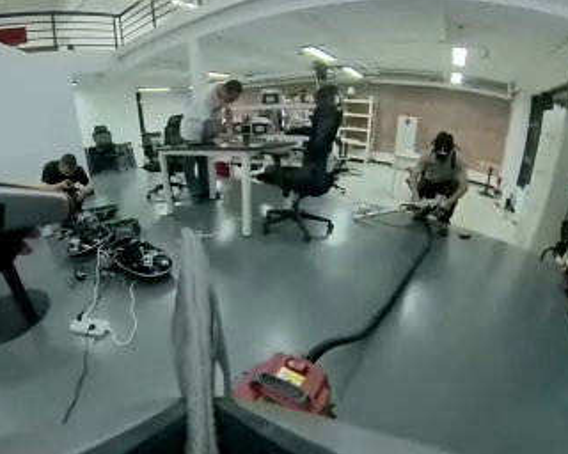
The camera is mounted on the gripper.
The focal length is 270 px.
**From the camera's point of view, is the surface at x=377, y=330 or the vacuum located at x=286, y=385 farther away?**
The surface at x=377, y=330.

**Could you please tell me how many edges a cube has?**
Twelve edges

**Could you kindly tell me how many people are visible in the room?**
There are three people visible in the room.

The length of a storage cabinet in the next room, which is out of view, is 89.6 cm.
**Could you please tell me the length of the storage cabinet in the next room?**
89.6 cm

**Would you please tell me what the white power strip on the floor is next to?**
The white power strip is on the floor near a pile of dark equipment and cables.

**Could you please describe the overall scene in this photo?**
This is a wide-angle view of an indoor workspace with a shiny grey floor, desks, office chairs and shelving. Several people are busy in the room: some are crouched or seated low, and another leans over a table. Cables and dark equipment lie on the floor, along with a red machine that has a black hose.

